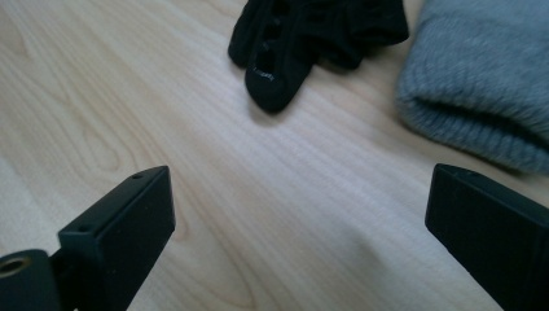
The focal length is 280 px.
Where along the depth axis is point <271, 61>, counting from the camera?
0.149 m
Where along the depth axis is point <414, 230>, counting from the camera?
0.125 m
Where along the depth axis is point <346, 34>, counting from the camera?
0.152 m
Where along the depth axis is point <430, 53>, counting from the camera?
0.128 m
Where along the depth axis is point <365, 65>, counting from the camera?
0.167 m
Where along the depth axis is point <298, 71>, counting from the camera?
0.153 m
